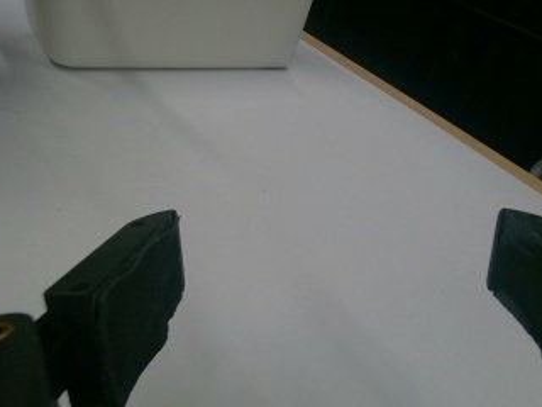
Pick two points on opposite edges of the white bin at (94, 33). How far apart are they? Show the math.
Physical size ≈ 25.8 cm
Opposite edges: (36, 33), (298, 33)
Size in the image = 298 - 36 = 262 px
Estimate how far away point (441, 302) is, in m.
0.235
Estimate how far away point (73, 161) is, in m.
0.235
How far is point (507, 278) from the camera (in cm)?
9.0
